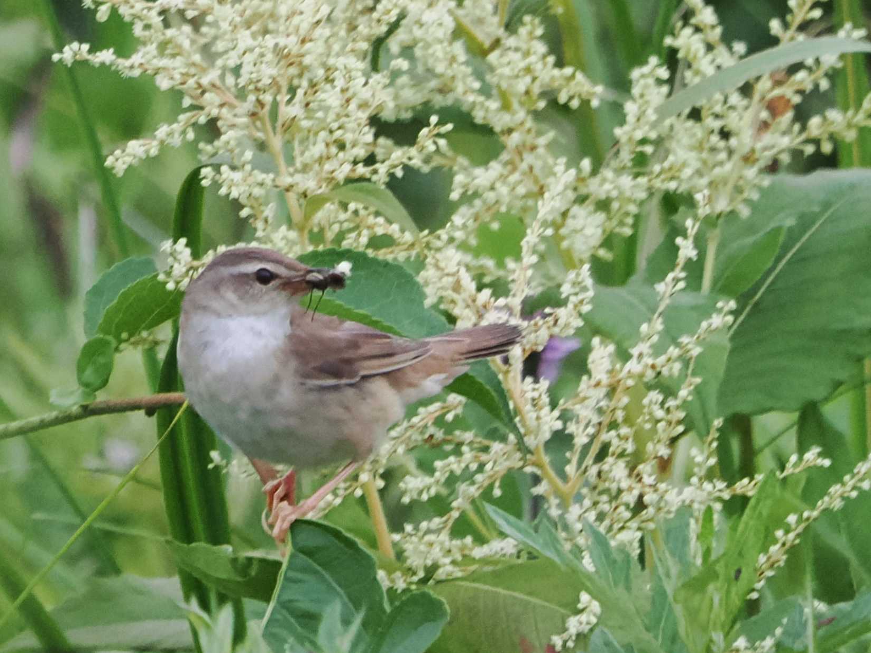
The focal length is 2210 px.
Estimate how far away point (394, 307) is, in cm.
64.0
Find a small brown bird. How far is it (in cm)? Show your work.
Pixel: (305, 371)
Edge pixels: (179, 342), (504, 351)
Apparent span = √((504 − 179)² + (351 − 342)²) = 325 px
Real span ≈ 10.3 cm
Depth = focal length × real span ÷ apparent span = 2210 × 10.3 ÷ 325 = 70.0 cm
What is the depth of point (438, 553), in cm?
66.4
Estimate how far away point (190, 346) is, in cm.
69.3
